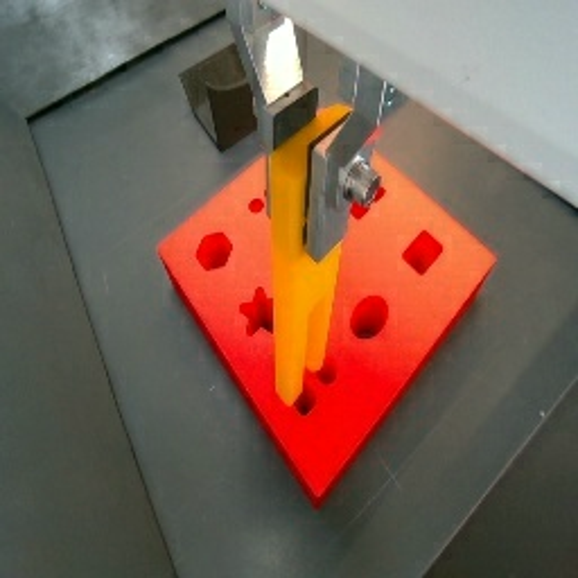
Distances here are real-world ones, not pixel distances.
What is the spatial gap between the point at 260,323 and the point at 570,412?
10.58 inches

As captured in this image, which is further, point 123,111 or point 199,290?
point 123,111

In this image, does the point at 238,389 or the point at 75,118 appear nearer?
the point at 238,389

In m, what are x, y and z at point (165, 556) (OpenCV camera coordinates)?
(-0.092, 0.157, 0.277)

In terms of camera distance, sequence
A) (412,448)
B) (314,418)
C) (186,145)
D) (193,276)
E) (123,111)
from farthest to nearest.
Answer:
(123,111) → (186,145) → (193,276) → (412,448) → (314,418)

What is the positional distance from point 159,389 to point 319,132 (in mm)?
272

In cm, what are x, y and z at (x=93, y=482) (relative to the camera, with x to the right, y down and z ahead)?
(-14.8, 11.2, 27.5)

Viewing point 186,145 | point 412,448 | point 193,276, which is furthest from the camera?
point 186,145

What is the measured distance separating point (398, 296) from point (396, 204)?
0.267 ft

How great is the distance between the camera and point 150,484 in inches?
12.06

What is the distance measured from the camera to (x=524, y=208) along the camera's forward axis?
0.40m

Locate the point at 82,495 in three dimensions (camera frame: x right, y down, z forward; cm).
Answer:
(-15.1, 11.6, 26.4)

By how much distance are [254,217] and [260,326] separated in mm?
82

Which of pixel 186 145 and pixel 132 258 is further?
pixel 186 145

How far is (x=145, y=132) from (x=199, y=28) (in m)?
0.20

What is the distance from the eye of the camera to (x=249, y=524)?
0.29 metres

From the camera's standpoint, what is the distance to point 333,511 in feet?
0.95

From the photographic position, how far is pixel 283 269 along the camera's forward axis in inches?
6.20

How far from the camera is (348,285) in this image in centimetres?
31.7

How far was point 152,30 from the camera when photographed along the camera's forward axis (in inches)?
22.23

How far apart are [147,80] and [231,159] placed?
20.4 centimetres

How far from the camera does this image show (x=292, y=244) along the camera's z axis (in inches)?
5.81

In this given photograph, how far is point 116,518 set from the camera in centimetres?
27.0
